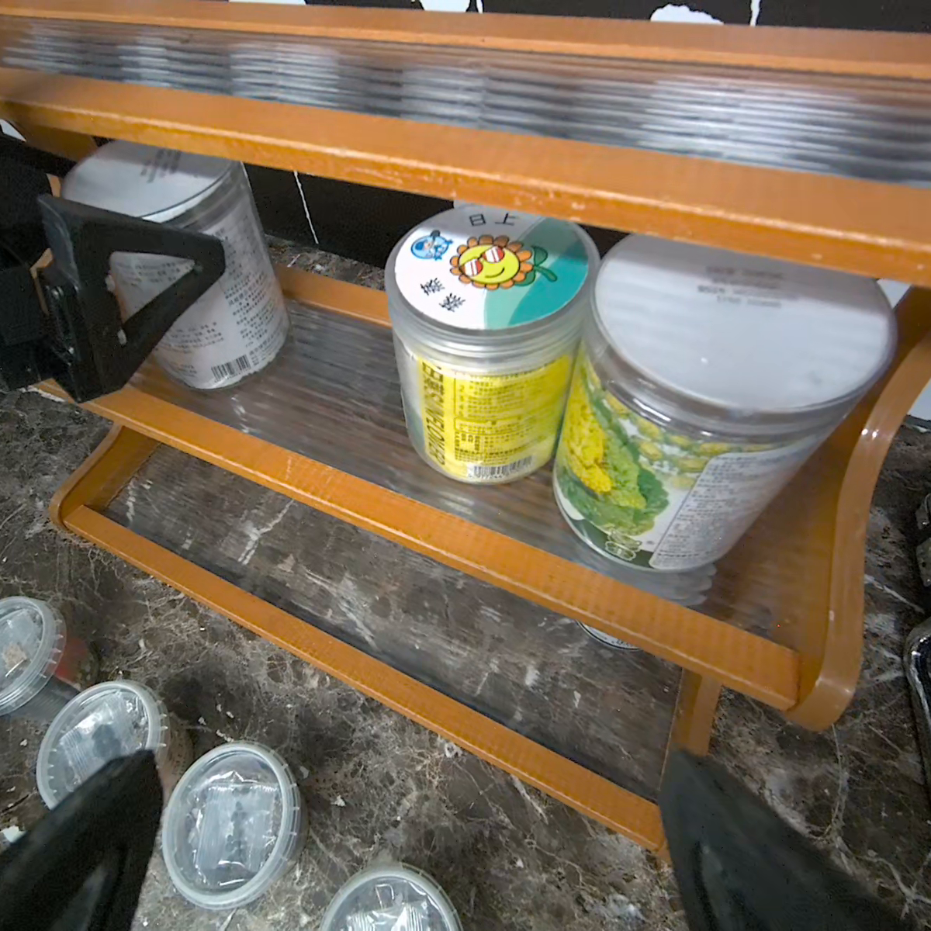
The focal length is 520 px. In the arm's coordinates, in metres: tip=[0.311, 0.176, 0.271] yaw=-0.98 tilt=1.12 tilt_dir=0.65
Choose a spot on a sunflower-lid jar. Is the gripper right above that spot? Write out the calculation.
Sunflower-lid jar: pixel (486, 339)
Where the gripper would land: (454, 865)
Offset right in the picture: about 0.025 m
Offset up in the picture: about 0.129 m
Picture right, in the arm's axes = (cos(yaw), sin(yaw)) = (cos(-0.98), sin(-0.98)) = (0.557, -0.830)
Picture up, in the arm's axes = (-sin(yaw), cos(yaw)) = (0.830, 0.557)
Move = offset right * picture right + offset up * picture up = 0.025 * (0.557, -0.830) + 0.129 * (0.830, 0.557) = (0.121, 0.051) m
Goal = tip + move = (0.311, 0.176) + (0.121, 0.051) = (0.432, 0.227) m
Length of the move = sqrt(0.121^2 + 0.051^2) = 0.131 m
Lined up (within 0.02 m)? 0.131 >= 0.02, so no
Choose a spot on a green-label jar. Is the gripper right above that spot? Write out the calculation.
Green-label jar: pixel (713, 419)
Where the gripper would land: (454, 865)
Offset right in the picture: about 0.085 m
Offset up in the picture: about 0.085 m
Picture right, in the arm's axes = (cos(yaw), sin(yaw)) = (cos(-0.98), sin(-0.98)) = (0.557, -0.830)
Picture up, in the arm's axes = (-sin(yaw), cos(yaw)) = (0.830, 0.557)
Move = offset right * picture right + offset up * picture up = 0.085 * (0.557, -0.830) + 0.085 * (0.830, 0.557) = (0.118, -0.023) m
Goal = tip + move = (0.311, 0.176) + (0.118, -0.023) = (0.429, 0.153) m
Length of the move = sqrt(0.118^2 + (-0.023)^2) = 0.120 m
Lined up (within 0.02 m)? 0.120 >= 0.02, so no
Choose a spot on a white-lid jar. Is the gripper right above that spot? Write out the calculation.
White-lid jar: pixel (237, 291)
Where the gripper would land: (454, 865)
Offset right in the picture: about -0.099 m
Offset up in the picture: about 0.223 m
Picture right, in the arm's axes = (cos(yaw), sin(yaw)) = (cos(-0.98), sin(-0.98)) = (0.557, -0.830)
Picture up, in the arm's axes = (-sin(yaw), cos(yaw)) = (0.830, 0.557)
Move = offset right * picture right + offset up * picture up = -0.099 * (0.557, -0.830) + 0.223 * (0.830, 0.557) = (0.130, 0.206) m
Goal = tip + move = (0.311, 0.176) + (0.130, 0.206) = (0.441, 0.382) m
Length of the move = sqrt(0.130^2 + 0.206^2) = 0.244 m
Lined up (within 0.02 m)? 0.244 >= 0.02, so no
